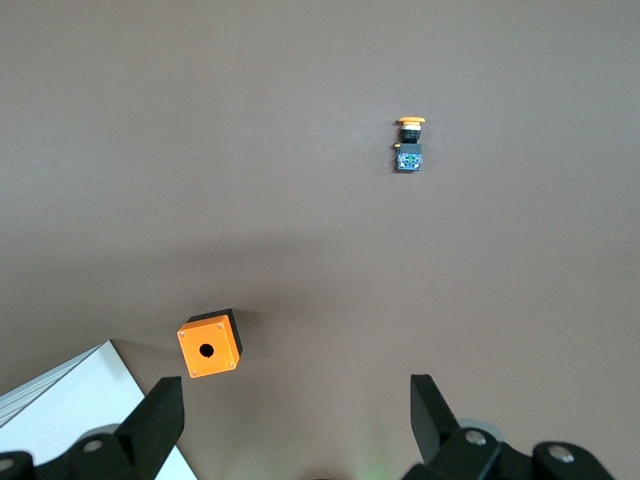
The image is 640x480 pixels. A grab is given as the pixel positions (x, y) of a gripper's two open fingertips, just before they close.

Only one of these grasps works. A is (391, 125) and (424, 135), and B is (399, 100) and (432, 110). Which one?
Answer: A

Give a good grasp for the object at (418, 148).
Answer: [[389, 143], [424, 145]]

